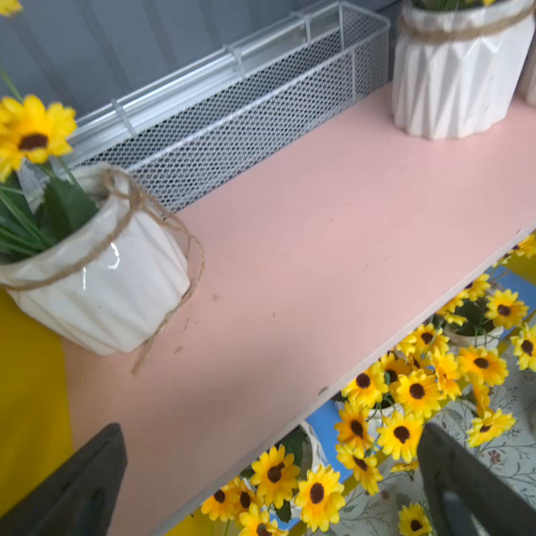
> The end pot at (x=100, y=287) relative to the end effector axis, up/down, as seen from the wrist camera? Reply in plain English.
To bring the jaws onto the end pot at (x=100, y=287) vertically in the wrist view, the gripper should travel 0.8 cm up.
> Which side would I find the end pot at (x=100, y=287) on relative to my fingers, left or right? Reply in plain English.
For alignment with the end pot at (x=100, y=287), the direction of travel is left.
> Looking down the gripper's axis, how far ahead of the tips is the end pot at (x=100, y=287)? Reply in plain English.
The axial distance from the jaws to the end pot at (x=100, y=287) is 7.4 cm.
